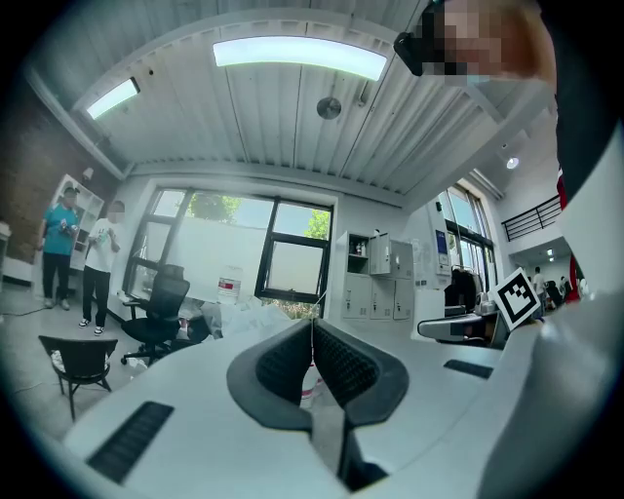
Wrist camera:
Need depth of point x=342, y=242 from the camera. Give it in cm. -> 182.3
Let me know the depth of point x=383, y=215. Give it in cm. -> 248.6
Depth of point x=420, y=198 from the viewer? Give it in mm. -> 2164
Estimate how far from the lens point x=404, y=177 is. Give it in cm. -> 216.3
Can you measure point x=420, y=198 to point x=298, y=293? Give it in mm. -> 2632
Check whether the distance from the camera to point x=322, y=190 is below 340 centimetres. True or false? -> true
